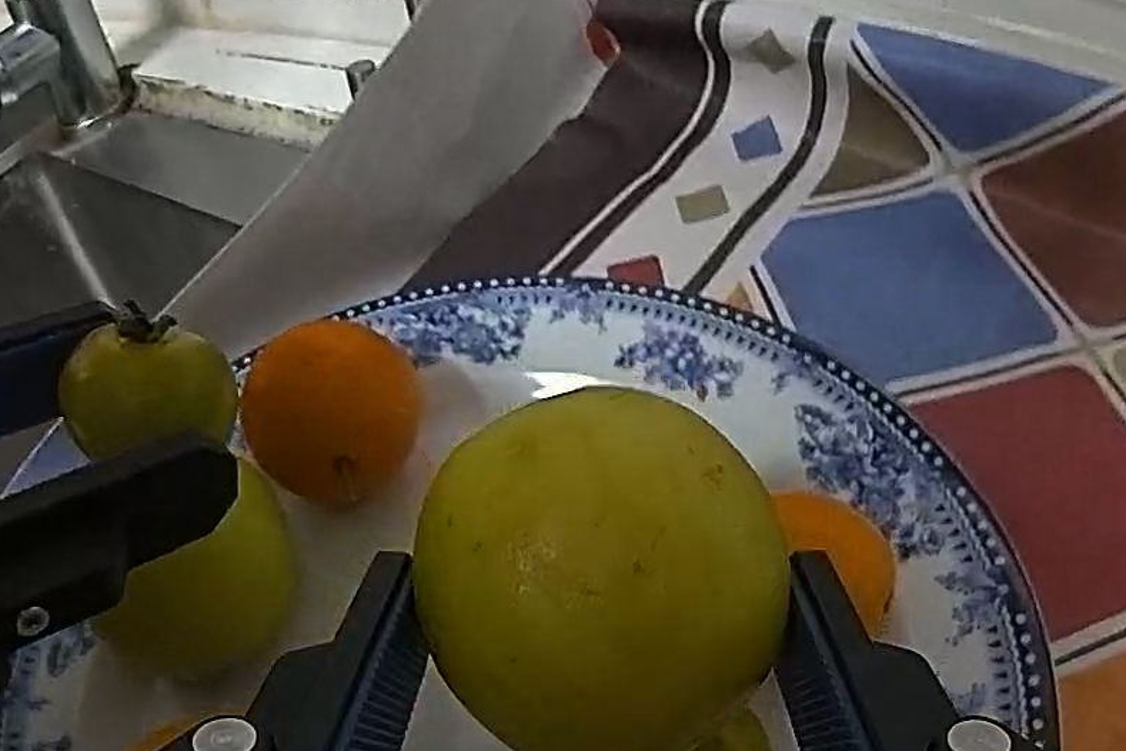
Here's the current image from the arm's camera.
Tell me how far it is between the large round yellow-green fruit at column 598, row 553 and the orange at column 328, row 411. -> about 9.8 centimeters
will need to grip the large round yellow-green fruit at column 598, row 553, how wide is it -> about 4.8 centimeters
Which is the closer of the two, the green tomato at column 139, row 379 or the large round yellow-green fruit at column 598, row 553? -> the large round yellow-green fruit
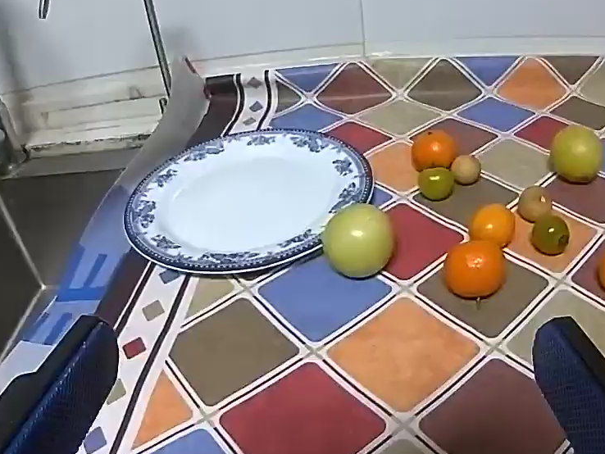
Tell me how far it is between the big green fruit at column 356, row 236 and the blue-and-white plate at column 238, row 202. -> about 15.0 centimeters
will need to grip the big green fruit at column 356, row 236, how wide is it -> about 5.0 centimeters
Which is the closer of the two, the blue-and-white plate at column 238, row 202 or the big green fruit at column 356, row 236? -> the big green fruit
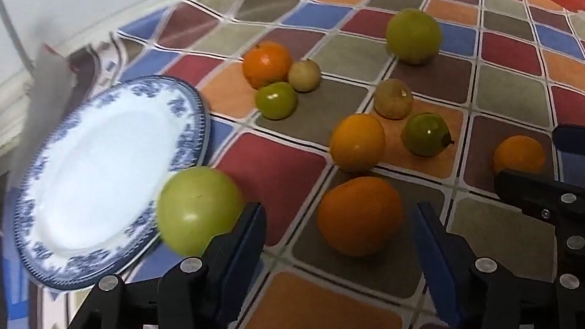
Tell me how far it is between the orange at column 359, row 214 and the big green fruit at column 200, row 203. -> about 7.2 centimeters
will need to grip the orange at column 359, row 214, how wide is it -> about 3.9 centimeters
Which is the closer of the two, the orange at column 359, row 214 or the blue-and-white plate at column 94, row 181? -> the orange
